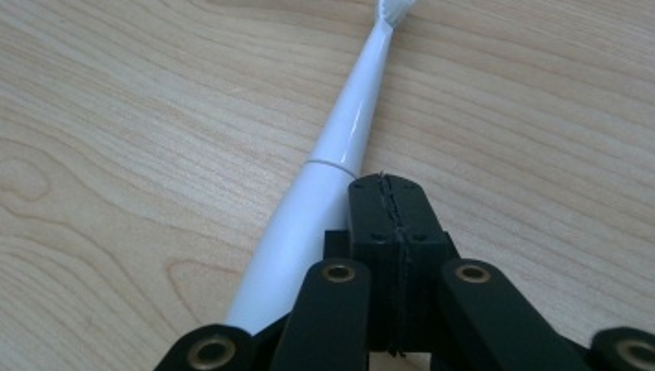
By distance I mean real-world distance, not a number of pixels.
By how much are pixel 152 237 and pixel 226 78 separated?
2.43 inches

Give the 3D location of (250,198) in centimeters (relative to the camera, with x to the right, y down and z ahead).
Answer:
(-2.4, 0.4, 12.8)

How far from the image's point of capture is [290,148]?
13.3 cm

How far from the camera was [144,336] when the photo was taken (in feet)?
0.378

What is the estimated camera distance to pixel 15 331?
0.121 meters

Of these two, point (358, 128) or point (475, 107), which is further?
point (475, 107)

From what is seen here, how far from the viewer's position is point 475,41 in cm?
14.1

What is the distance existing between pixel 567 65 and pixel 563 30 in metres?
0.016

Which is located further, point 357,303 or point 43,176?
point 43,176

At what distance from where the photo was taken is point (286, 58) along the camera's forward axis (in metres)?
0.149

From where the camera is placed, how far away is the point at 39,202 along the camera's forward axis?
138 millimetres

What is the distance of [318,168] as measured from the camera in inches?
3.94

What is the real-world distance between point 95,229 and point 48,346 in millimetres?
35

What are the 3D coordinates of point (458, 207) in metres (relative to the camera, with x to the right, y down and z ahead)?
(0.039, 0.007, 0.117)

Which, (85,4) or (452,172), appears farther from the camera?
(85,4)

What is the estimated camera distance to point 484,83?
0.133 m

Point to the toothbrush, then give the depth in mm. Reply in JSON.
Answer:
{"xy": [327, 163], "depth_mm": 101}

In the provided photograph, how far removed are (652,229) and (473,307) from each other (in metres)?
0.084
